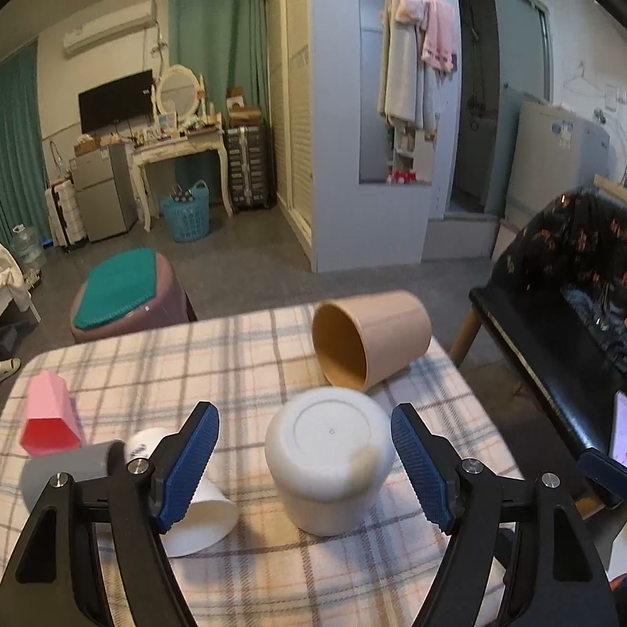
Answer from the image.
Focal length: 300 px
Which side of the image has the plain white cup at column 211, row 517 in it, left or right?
left
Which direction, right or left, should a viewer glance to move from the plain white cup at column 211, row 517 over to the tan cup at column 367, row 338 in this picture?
right
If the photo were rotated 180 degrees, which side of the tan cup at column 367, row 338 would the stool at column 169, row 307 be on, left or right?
right
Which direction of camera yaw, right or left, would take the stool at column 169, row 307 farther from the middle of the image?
right
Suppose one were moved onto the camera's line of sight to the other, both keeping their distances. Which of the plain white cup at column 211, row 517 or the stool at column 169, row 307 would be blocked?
the stool
